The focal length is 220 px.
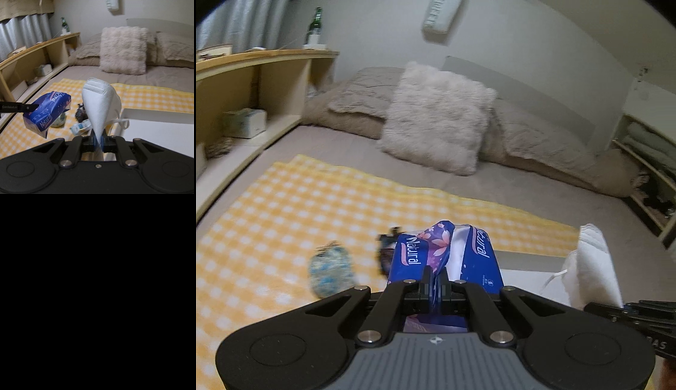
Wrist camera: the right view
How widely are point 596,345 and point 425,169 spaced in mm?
721

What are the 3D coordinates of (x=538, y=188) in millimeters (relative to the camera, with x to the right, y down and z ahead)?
(437, -129, 879)

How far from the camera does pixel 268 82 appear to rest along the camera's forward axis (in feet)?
1.947

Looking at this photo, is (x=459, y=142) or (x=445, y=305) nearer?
(x=445, y=305)

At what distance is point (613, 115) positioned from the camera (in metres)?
1.159

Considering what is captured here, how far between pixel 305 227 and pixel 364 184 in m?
0.214

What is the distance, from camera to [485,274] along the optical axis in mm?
151

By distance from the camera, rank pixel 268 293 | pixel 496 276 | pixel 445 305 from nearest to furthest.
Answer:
pixel 445 305 → pixel 496 276 → pixel 268 293

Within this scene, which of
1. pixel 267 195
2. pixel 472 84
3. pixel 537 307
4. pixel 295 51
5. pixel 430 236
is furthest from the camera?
pixel 472 84

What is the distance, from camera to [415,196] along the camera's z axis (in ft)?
1.919

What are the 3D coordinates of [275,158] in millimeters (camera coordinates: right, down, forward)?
(-453, -172, 498)

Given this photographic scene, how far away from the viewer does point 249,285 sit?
240 mm

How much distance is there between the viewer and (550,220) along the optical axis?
2.268 ft

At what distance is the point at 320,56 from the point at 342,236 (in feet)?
2.684

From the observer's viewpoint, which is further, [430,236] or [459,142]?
[459,142]

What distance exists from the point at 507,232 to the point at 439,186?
24.1cm

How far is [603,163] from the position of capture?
1.173 m

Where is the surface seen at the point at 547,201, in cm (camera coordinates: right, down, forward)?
(44.3, -7.1, 80.8)

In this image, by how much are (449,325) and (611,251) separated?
0.846 m

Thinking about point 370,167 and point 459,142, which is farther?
point 459,142

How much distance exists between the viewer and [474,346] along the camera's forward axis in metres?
0.054

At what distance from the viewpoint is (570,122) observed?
3.983 feet

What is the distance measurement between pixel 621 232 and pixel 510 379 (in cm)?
118.5
